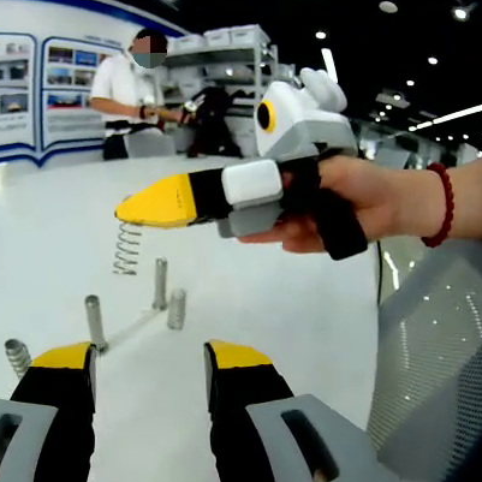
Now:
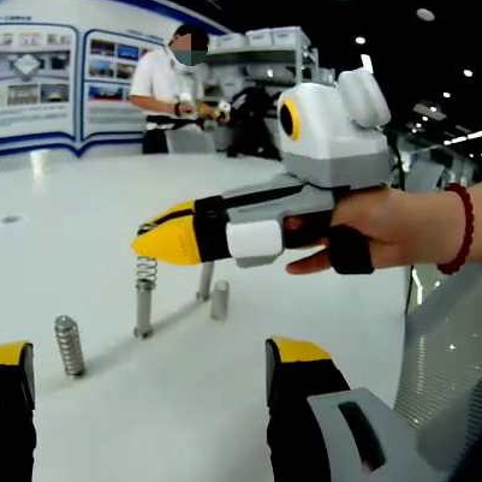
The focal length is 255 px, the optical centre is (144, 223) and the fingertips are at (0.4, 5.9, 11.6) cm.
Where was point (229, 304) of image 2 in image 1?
[186, 312]
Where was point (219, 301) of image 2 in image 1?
[177, 309]
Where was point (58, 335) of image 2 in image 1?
[10, 359]
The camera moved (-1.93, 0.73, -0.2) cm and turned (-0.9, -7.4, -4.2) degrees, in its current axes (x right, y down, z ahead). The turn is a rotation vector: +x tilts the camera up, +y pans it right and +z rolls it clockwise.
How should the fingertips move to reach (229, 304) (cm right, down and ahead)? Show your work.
In image 1: (186, 312)
Lens distortion: too large to triangulate
Estimated depth ≈ 25.3 cm
Right of the camera ≈ 9.0 cm
Down from the camera ≈ 8.6 cm
From the fingertips = (right, down, depth) - fingertips = (9.0, 8.6, 25.3) - (0.4, 5.9, 11.6) = (8.6, 2.7, 13.7) cm
Would closing now pinch that exact spot? no
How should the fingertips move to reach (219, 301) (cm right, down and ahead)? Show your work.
In image 1: (177, 309)
Lens distortion: too large to triangulate
Estimated depth ≈ 24.4 cm
Right of the camera ≈ 7.6 cm
Down from the camera ≈ 7.9 cm
From the fingertips = (right, down, depth) - fingertips = (7.6, 7.9, 24.4) - (0.4, 5.9, 11.6) = (7.2, 2.0, 12.8) cm
Would closing now pinch that exact spot? no
